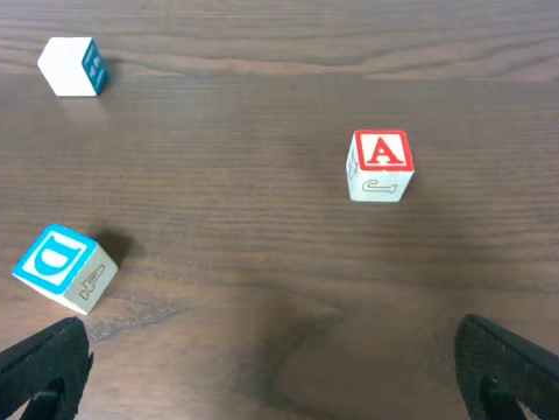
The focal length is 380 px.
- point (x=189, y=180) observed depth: 23.4 centimeters
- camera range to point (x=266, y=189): 23.1 centimeters
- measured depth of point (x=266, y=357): 18.1 centimeters
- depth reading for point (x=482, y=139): 25.5 centimeters
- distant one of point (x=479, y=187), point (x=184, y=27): Point (x=184, y=27)
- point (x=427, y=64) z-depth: 29.3 centimeters
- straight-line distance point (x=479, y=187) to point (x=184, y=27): 26.1 centimeters
